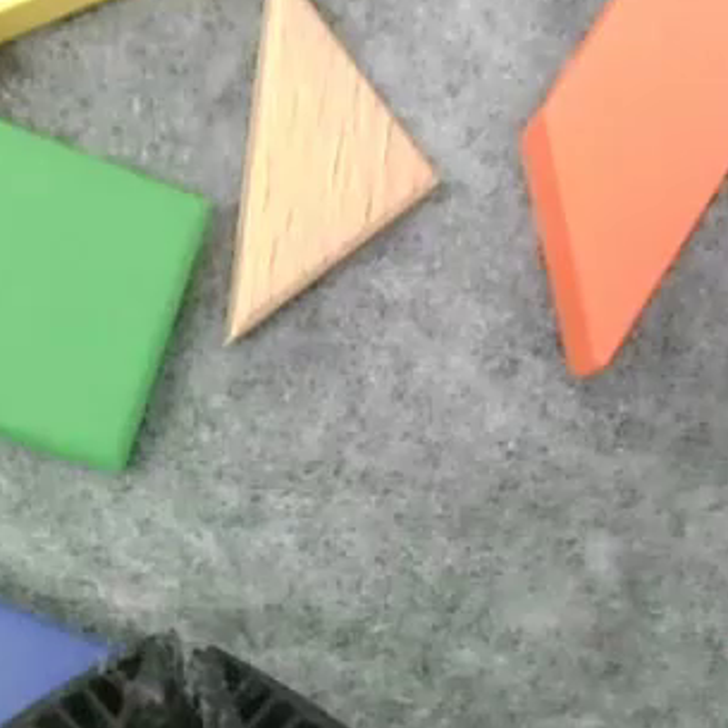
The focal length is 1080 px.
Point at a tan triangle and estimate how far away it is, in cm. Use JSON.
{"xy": [332, 165], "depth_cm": 13.5}
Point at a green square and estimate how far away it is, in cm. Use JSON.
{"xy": [20, 297], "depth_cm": 12.7}
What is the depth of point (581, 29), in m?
0.153
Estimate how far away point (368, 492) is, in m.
0.142
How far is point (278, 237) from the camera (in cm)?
13.4
